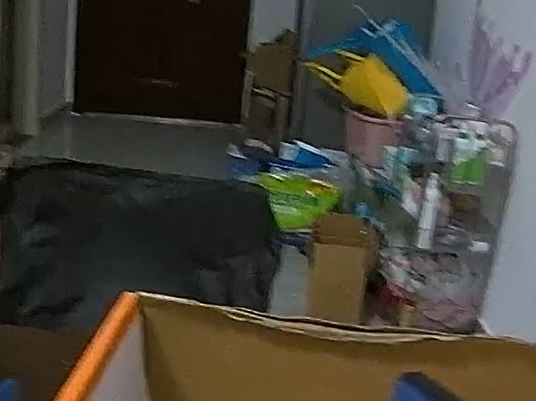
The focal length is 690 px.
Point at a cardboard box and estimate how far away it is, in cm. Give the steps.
Location: (345, 245)
Edges: (311, 264), (368, 272)
Span in pixels = √((368 - 311)² + (272 - 264)²) = 58 px
True span ≈ 16.9 cm
Distance = focal length × true span / span in pixels = 690 × 16.9 / 58 = 201.1 cm
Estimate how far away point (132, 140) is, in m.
4.083
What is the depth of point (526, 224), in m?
1.635
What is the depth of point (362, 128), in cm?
246.3
